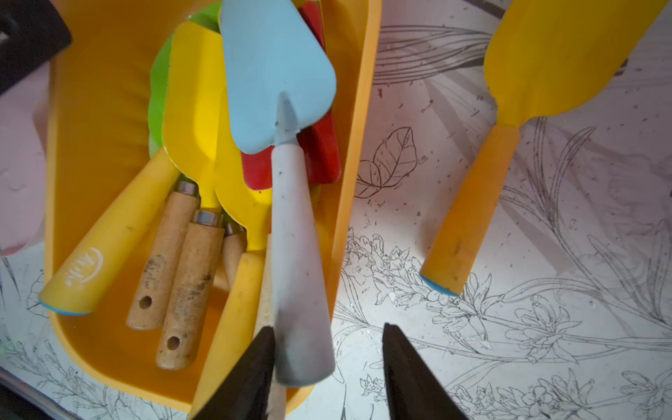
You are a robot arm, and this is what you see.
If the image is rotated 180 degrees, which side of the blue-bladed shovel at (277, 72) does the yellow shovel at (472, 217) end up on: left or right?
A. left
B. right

A. left

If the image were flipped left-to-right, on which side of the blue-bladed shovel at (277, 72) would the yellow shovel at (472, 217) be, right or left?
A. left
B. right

A. left

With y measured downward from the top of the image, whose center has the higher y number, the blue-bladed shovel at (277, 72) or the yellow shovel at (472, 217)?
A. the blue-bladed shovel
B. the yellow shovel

B. the yellow shovel

